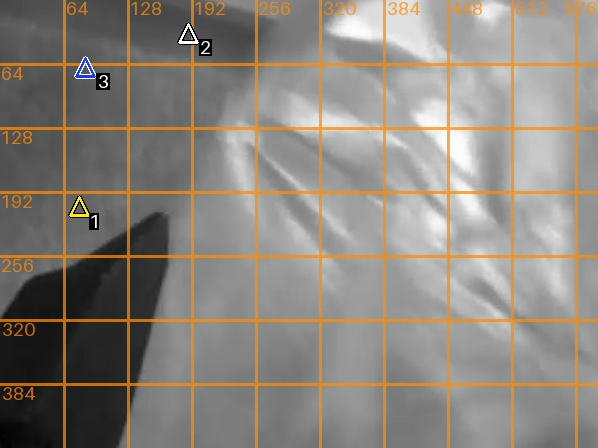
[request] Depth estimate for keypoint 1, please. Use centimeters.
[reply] Approximately 46.3 centimetres.
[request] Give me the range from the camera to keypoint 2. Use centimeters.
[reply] Estimated at 49.9 centimetres.
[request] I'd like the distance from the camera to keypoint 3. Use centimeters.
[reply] Roughly 49.8 centimetres from the viewpoint.
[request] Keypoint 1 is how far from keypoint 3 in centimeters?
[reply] About 8.8 centimetres, straight-line.
